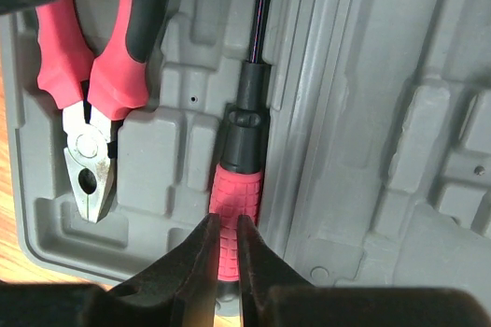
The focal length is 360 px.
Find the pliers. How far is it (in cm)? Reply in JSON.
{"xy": [95, 91], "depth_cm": 14.4}
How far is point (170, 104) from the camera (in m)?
0.151
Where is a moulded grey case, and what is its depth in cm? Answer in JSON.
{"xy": [405, 172], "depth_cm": 13.9}
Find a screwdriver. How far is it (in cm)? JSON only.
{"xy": [239, 170], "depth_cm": 14.3}
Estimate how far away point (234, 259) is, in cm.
15.7
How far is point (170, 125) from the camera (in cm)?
14.9
